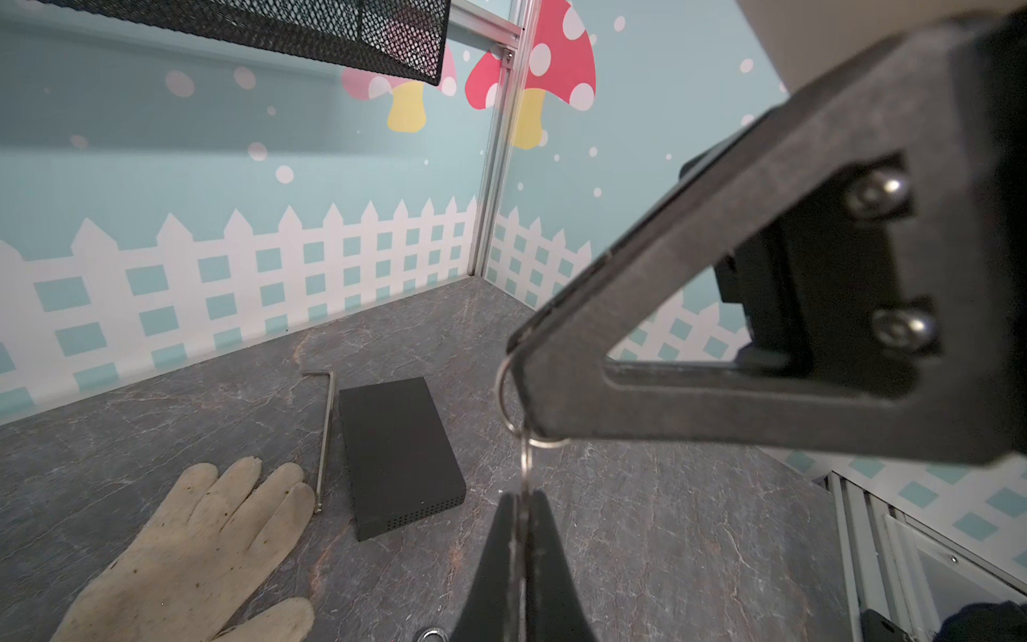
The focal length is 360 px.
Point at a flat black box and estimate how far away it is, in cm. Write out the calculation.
Location: (397, 450)
Opposite edges: (390, 382), (413, 521)
Apparent size = √((413 − 390)² + (521 − 382)²) = 141 px
Physical size ≈ 15.5 cm
Distance = focal length × physical size ÷ apparent size = 360 × 15.5 ÷ 141 = 39.6 cm
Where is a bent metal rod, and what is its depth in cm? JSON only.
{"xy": [326, 433], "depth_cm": 38.9}
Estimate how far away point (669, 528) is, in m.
0.402
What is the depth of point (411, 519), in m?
0.338
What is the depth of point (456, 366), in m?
0.539
